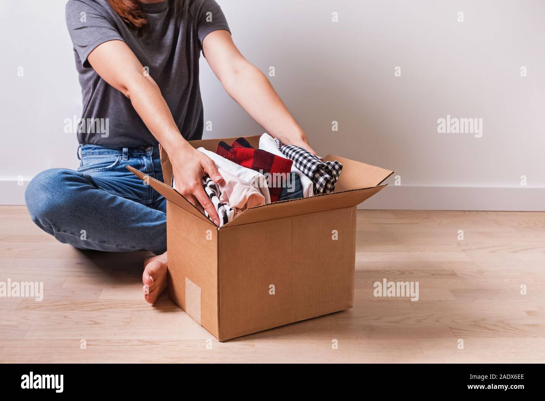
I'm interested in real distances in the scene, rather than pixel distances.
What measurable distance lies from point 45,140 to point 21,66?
250mm

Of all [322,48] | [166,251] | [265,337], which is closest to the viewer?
[265,337]

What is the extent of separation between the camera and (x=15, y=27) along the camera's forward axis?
5.42 ft

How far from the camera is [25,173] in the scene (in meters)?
1.78

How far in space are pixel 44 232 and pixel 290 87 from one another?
0.91 meters

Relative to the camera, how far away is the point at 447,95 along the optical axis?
178cm

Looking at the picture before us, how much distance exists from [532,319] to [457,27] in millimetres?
1050

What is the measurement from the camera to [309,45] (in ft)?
5.62

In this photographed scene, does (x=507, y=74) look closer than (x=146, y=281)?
No

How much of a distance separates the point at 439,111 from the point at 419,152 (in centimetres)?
16

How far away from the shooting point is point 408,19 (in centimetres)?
171

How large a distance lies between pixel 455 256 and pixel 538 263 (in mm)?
216

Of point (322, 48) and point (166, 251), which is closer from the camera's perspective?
point (166, 251)

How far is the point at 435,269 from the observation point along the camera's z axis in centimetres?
134

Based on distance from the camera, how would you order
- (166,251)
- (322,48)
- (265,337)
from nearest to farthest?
(265,337), (166,251), (322,48)

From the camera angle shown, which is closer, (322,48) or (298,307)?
(298,307)

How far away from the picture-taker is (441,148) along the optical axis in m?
1.83

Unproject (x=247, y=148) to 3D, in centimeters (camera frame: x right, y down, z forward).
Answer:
(-5, -10, 103)

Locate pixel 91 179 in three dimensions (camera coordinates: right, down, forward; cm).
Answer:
(-42, -5, 120)

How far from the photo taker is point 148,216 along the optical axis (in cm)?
120

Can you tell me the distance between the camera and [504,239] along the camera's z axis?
5.16 feet

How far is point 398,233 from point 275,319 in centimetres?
72

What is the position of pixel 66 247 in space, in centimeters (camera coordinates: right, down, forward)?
(-57, 13, 142)
